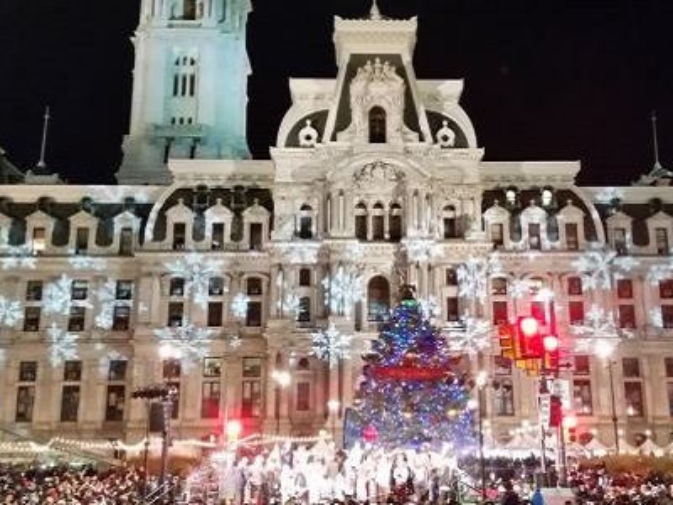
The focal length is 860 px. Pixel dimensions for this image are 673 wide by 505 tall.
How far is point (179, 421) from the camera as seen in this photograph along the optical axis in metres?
53.5

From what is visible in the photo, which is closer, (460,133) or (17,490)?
(17,490)

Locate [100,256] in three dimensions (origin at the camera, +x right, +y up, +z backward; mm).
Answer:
(-15805, -281, -58274)

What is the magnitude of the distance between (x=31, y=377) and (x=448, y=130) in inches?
1248

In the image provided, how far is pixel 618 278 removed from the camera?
2238 inches

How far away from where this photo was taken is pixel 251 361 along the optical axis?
55259 millimetres

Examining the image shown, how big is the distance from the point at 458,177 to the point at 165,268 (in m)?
20.1

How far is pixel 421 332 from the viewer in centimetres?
3965

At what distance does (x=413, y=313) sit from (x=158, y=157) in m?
45.2

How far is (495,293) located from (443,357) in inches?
649

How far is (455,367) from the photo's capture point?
42208 mm

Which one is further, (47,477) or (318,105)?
(318,105)

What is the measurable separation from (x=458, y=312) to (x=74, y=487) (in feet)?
89.2

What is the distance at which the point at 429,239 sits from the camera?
52699 mm

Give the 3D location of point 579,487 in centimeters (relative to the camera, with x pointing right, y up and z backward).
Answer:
(905, -874, -3141)

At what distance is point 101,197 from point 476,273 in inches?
1073

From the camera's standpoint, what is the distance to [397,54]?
197 feet

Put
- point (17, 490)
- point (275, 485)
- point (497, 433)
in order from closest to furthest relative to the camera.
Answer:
1. point (17, 490)
2. point (275, 485)
3. point (497, 433)

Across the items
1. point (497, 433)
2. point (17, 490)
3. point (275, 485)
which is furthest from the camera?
point (497, 433)

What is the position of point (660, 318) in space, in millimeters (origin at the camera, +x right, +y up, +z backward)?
(21575, -4430, -55926)

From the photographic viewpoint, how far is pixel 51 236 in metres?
59.2

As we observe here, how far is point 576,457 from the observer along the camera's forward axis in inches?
1798

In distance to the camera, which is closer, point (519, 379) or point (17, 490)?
point (17, 490)
